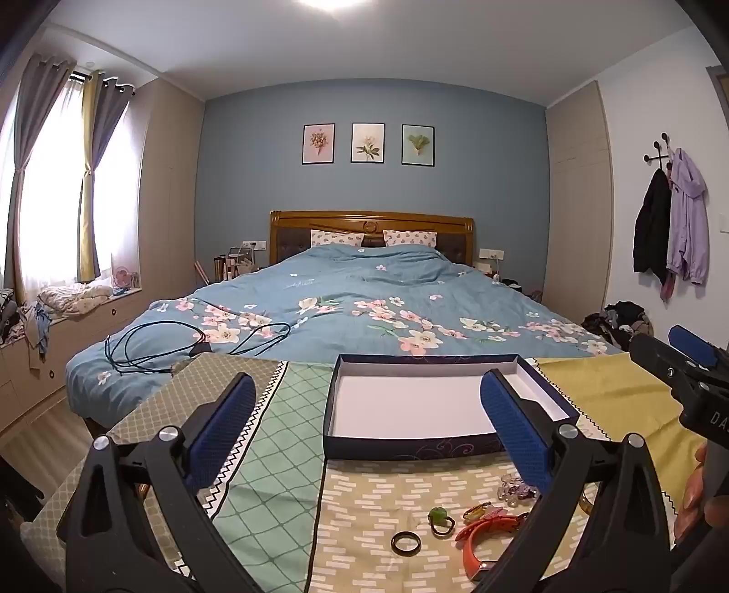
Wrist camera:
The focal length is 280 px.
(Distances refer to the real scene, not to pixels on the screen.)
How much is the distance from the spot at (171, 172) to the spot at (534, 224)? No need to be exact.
It's about 3.5 meters.

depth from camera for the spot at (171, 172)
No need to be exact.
I'd estimate 2.0 meters.

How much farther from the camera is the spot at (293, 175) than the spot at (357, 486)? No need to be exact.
It's 2.1 meters deeper.

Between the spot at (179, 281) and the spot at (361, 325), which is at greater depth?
I'd go with the spot at (179, 281).

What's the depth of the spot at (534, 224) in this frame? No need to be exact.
Looks like 2.3 meters.

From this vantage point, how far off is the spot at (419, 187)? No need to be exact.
2.3 meters from the camera.

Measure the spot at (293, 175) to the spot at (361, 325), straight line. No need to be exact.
Approximately 2.1 meters.

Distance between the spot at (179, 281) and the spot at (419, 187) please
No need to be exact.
Looks like 2.5 meters.

